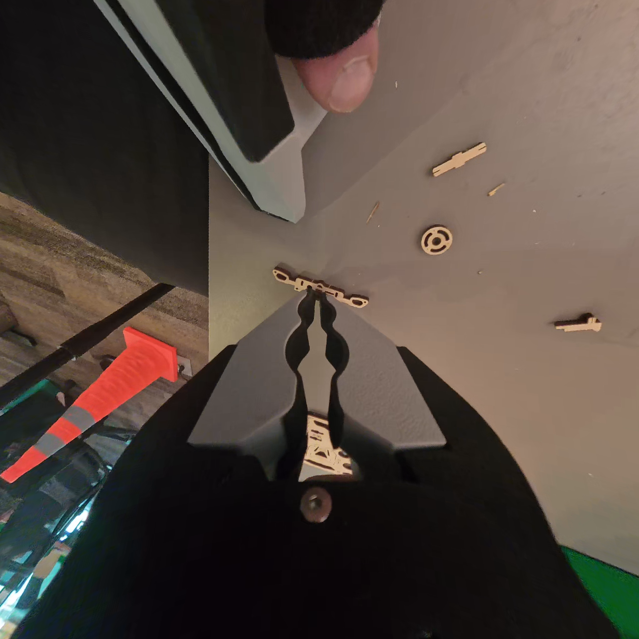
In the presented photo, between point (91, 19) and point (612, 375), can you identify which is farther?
point (612, 375)

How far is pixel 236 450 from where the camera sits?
0.063 m

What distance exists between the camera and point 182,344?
1.398 metres

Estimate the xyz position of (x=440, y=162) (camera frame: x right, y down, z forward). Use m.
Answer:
(0.048, -0.063, 0.107)

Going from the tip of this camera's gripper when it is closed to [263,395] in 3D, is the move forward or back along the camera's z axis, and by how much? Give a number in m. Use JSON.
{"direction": "back", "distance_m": 0.077}

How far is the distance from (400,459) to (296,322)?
0.060m

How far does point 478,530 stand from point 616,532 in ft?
0.990

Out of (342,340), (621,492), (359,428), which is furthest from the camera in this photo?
(621,492)

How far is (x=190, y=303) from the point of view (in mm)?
1192

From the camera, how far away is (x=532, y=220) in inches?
4.33

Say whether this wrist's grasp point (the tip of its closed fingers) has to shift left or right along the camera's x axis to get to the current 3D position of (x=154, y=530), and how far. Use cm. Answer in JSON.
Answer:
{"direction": "left", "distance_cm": 2.9}

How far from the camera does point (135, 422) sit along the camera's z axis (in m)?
2.206

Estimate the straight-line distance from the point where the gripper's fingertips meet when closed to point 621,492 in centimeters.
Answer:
25.3

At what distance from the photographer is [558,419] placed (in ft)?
0.542

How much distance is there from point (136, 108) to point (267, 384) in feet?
0.482

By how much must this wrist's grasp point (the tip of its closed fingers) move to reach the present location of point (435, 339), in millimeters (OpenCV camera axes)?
(67, 27, 3)

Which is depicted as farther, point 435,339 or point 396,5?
point 435,339

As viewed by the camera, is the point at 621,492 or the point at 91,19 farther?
the point at 621,492

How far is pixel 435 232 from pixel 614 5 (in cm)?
7.3

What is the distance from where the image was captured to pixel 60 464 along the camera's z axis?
5.291 ft

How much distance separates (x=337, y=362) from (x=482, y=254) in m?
0.083

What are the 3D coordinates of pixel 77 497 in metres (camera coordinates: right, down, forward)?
(-1.653, 1.214, 1.833)

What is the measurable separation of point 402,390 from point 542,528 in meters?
0.038

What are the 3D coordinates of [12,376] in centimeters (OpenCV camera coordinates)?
(-267.7, 49.5, 233.7)

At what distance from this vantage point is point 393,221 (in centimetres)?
12.4

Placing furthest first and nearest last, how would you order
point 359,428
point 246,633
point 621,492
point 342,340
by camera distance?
point 621,492
point 342,340
point 359,428
point 246,633

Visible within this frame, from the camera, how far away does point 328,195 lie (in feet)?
0.412
